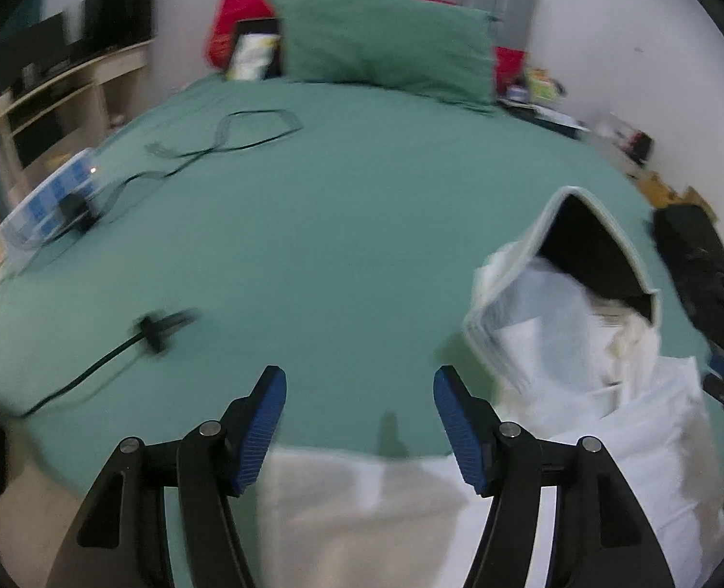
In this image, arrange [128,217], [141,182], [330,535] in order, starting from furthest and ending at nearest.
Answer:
[141,182], [128,217], [330,535]

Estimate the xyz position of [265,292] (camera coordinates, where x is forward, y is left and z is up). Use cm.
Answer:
(21.1, 7.1, 0.1)

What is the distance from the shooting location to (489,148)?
1.556 ft

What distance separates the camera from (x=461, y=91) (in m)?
0.651

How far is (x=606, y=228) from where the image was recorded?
0.567 ft

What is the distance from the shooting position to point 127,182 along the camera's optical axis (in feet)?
0.967

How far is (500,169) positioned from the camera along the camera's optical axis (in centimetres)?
41.4

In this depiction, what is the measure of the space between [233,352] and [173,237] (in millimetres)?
145

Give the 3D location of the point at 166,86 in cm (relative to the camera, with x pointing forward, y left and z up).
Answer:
(101.8, 103.0, 109.3)

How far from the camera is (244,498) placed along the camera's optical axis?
12.2 cm

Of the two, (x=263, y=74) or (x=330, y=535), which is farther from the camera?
(x=263, y=74)

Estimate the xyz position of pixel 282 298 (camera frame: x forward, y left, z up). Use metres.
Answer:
(0.210, 0.057, -0.003)

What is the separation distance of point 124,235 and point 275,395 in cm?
27.3

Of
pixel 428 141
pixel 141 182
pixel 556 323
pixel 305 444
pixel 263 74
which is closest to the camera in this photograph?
pixel 305 444

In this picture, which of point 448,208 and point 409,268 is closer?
point 409,268

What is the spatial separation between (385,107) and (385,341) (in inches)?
22.19

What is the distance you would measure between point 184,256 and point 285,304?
109 millimetres

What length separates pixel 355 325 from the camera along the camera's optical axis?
0.665 ft

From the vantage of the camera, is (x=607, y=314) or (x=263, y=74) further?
(x=263, y=74)

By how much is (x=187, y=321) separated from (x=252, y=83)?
0.825m

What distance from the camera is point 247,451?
2.62 inches

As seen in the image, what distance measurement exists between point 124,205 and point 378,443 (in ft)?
1.219

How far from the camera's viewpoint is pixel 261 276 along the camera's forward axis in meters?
0.220
